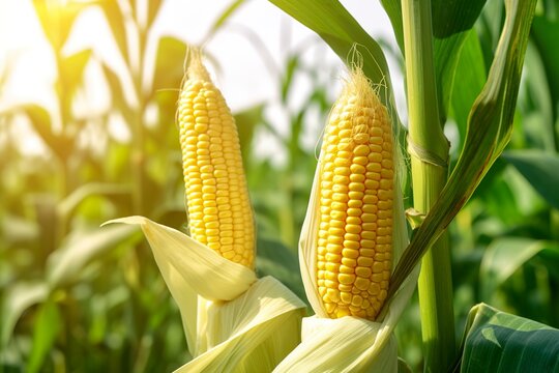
3D dist the yellow corn cob near <356, 203> to the spot at pixel <403, 246> - 49 millimetres.
Distance (the spot at pixel <558, 189>, the spot at pixel <225, 306>) - 349 millimetres.
camera-to-yellow corn cob near <356, 203> distance - 649 millimetres.
the spot at pixel <558, 189> or the spot at pixel <225, 306> in front - The spot at pixel <225, 306>.
